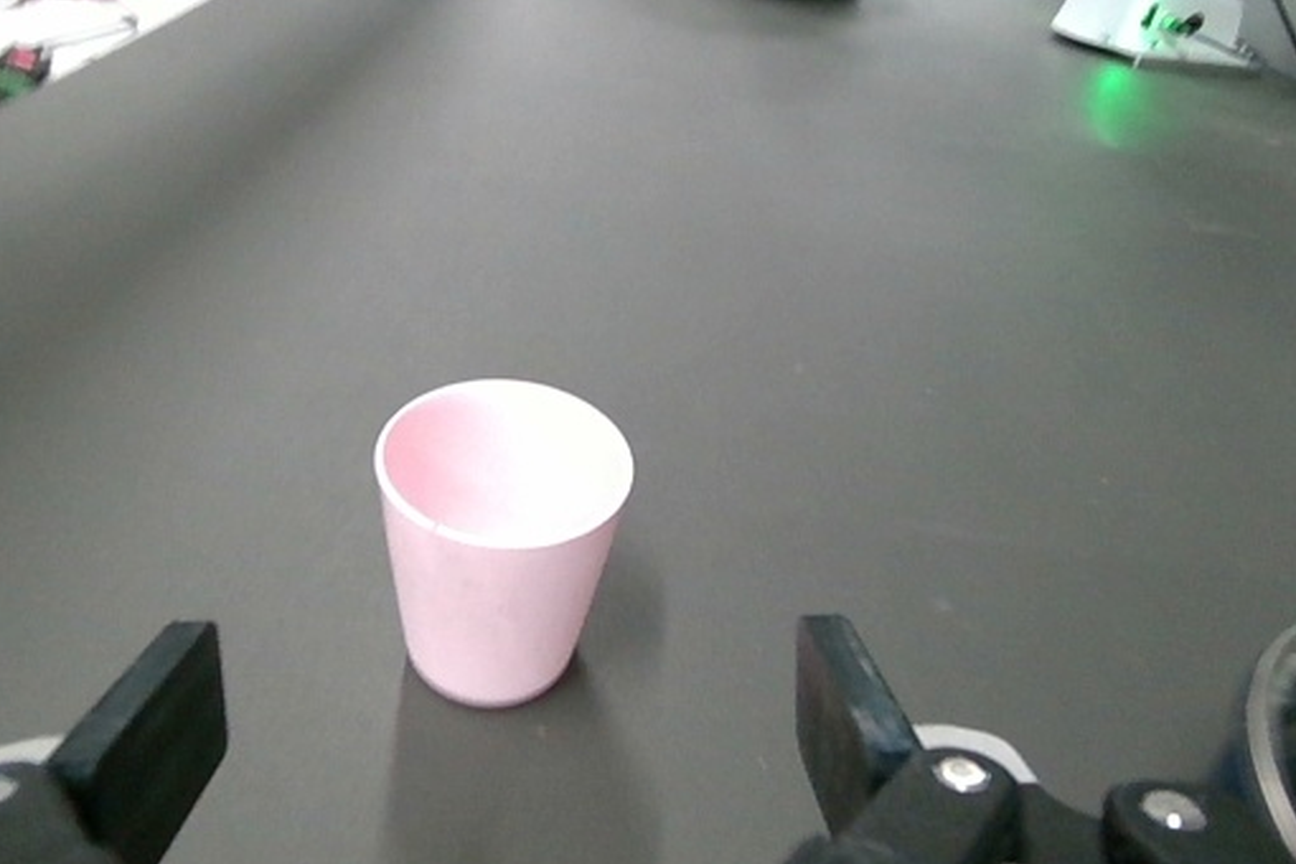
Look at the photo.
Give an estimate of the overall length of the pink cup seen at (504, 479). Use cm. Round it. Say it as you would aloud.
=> Ten centimetres.
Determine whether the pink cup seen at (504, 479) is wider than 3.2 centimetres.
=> Yes.
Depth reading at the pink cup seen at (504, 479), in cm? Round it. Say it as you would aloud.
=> Thirty-three centimetres.
